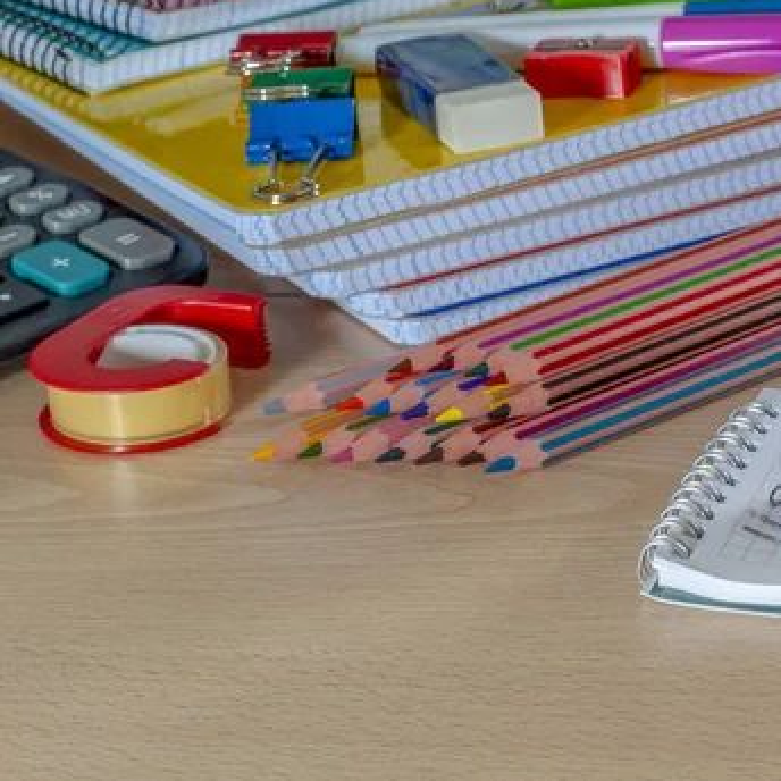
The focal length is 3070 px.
**How distant is the pen at (x=677, y=7) from the red tape dispenser at (x=148, y=368)? Report lengths in centimetres. Answer in a sentence.**
I'd say 17.9 cm.

